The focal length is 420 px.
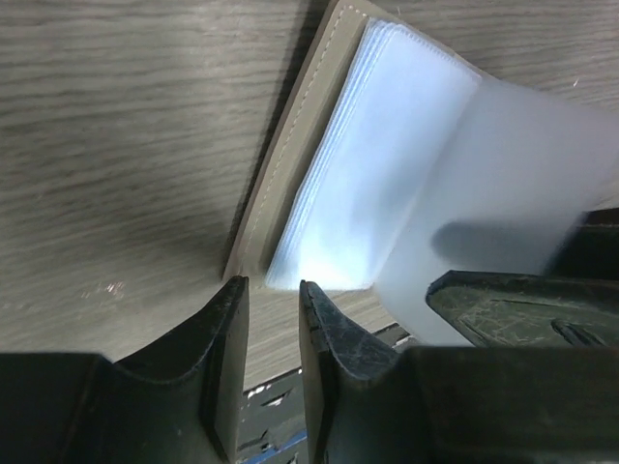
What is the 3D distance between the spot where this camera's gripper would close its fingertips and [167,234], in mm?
41

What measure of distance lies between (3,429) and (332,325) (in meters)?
0.072

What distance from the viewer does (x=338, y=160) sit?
147 mm

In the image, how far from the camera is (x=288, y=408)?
22.8 cm

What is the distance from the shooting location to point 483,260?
0.519ft

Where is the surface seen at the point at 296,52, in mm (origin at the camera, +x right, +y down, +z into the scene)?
(-4, -53, 123)

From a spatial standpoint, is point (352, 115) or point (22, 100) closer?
point (22, 100)

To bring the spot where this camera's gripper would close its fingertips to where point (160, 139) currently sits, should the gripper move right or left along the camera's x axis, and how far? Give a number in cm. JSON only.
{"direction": "left", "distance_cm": 2.8}

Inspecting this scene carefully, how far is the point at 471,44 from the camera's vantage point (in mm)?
164

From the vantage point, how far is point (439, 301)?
0.447 feet

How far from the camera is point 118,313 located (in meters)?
0.133

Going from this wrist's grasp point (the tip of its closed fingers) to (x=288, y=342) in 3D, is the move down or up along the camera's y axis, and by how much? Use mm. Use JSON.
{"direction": "down", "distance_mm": 33}

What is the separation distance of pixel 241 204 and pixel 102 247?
0.046m

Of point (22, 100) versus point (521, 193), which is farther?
point (521, 193)

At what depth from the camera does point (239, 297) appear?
0.117m

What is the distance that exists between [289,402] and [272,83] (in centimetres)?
17.0

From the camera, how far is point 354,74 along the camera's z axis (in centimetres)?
13.2

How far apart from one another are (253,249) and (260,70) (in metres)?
0.061

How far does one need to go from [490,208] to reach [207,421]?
0.131 meters

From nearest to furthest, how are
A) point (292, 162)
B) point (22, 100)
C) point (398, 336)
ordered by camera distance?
point (22, 100)
point (292, 162)
point (398, 336)

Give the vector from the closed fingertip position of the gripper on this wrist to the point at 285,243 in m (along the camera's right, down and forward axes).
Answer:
(0.005, -0.015, 0.004)

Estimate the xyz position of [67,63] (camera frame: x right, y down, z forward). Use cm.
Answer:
(-5.5, -3.9, 9.1)

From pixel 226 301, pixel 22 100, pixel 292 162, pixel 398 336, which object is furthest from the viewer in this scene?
pixel 398 336

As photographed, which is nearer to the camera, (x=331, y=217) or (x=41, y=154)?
(x=41, y=154)

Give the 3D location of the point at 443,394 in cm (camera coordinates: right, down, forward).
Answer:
(1.0, 1.2, 3.3)

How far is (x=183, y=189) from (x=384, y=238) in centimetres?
9.1

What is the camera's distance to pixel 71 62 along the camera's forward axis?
9.1 centimetres
